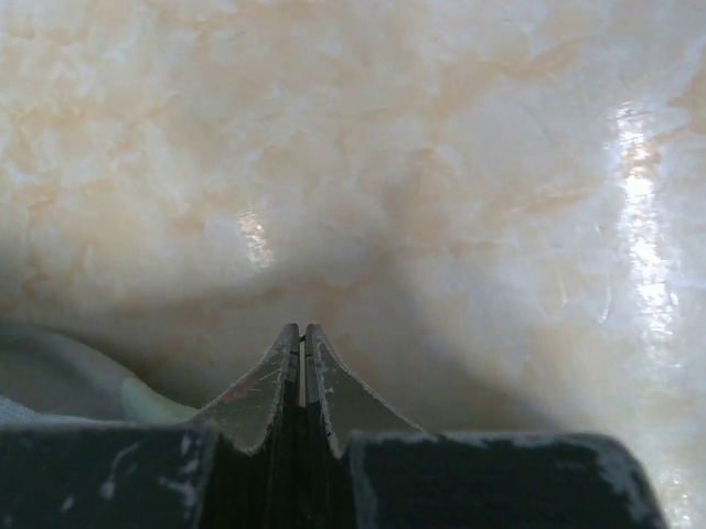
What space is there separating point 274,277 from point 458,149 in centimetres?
11.1

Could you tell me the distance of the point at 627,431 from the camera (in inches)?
9.00

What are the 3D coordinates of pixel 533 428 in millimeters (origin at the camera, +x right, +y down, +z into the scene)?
(88, 81, 241)

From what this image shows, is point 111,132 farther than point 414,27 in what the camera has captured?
Yes

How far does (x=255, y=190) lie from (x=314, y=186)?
0.103 ft

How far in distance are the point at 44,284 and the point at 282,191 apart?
0.622 ft

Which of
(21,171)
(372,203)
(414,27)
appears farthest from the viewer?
(21,171)

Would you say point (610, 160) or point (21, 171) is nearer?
point (610, 160)

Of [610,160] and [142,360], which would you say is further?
[142,360]

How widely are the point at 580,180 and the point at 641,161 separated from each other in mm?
21

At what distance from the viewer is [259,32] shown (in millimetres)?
204

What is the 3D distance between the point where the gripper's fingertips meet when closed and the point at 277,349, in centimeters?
3.4

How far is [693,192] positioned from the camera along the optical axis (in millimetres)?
186

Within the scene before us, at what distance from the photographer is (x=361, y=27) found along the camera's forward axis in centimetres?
19.3

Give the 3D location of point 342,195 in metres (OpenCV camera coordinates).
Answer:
(-0.005, -0.032, 0.221)

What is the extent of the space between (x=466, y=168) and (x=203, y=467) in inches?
7.43

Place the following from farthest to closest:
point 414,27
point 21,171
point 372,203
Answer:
point 21,171 > point 372,203 > point 414,27

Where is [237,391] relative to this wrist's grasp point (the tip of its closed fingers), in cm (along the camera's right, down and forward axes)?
(-0.6, 0.3, -6.0)

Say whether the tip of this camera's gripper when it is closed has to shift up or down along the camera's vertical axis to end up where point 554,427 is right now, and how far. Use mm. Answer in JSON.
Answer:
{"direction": "down", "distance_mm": 58}

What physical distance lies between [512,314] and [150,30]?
213 millimetres

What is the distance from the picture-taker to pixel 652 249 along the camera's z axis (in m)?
0.197

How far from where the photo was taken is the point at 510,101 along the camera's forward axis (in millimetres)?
190

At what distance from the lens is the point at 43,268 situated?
0.293 metres

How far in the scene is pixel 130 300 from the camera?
28.2 centimetres

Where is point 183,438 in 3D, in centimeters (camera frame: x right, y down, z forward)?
(-1.2, 1.2, 3.2)

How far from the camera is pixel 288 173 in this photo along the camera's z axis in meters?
0.224

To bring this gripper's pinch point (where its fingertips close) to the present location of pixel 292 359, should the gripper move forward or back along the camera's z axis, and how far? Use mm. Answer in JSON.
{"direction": "back", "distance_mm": 40}
